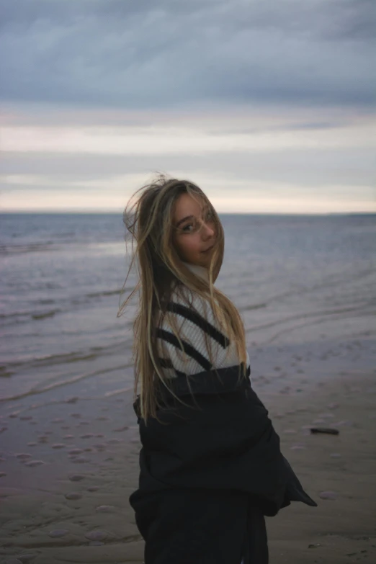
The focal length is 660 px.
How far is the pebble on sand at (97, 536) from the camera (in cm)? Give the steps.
Edge pixels: (85, 534), (112, 536)
Physical size ≈ 16.3 cm
Apparent size = sqrt((112 - 85)^2 + (536 - 534)^2) = 27 px
Distance from the camera = focal length * physical size / apparent size = 660 * 16.3 / 27 = 398.4 cm
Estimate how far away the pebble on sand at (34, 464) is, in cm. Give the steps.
Edge pixels: (25, 465), (43, 461)
Physical size ≈ 14.6 cm
Apparent size = sqrt((43 - 25)^2 + (465 - 461)^2) = 18 px
Distance from the camera = focal length * physical size / apparent size = 660 * 14.6 / 18 = 535.3 cm
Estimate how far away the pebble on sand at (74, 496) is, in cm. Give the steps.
Edge pixels: (64, 496), (81, 495)
Physical size ≈ 12.0 cm
Apparent size = sqrt((81 - 64)^2 + (496 - 495)^2) = 17 px
Distance from the camera = focal length * physical size / apparent size = 660 * 12.0 / 17 = 465.9 cm
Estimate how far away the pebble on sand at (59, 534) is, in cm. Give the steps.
Edge pixels: (48, 535), (68, 531)
Physical size ≈ 12.1 cm
Apparent size = sqrt((68 - 48)^2 + (535 - 531)^2) = 20 px
Distance from the camera = focal length * physical size / apparent size = 660 * 12.1 / 20 = 399.3 cm
